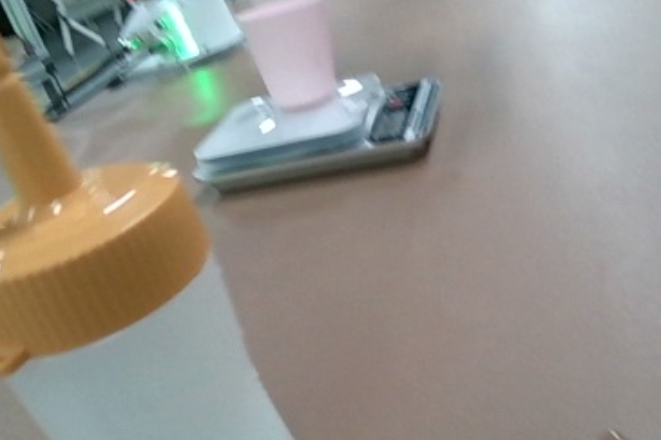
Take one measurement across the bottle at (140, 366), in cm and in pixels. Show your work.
Real size ≈ 4.9 cm
Edge pixels: (32, 420), (236, 320)
Apparent size = √((236 − 32)² + (420 − 320)²) = 227 px
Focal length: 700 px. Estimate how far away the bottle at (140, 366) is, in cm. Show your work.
Distance = focal length × real size ÷ apparent size = 700 × 4.9 ÷ 227 = 15.1 cm
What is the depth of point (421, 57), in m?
0.807
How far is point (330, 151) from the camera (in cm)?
55.1
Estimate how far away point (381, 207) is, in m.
0.487
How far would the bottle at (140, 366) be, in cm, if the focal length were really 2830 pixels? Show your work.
Distance = focal length × real size ÷ apparent size = 2830 × 4.9 ÷ 227 = 61.1 cm
